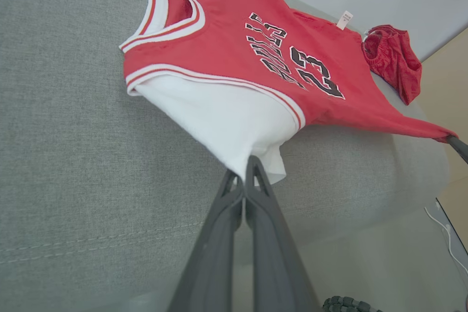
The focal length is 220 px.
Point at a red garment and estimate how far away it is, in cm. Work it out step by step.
Location: (391, 58)
Edge pixels: (378, 26), (410, 102)
Apparent span = sqrt((410 - 378)^2 + (102 - 26)^2) = 82 px
Physical span ≈ 17.6 cm
Distance = focal length * physical span / apparent span = 220 * 17.6 / 82 = 47.2 cm
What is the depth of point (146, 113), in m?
0.188
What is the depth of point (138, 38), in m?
0.196
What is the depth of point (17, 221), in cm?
12.5
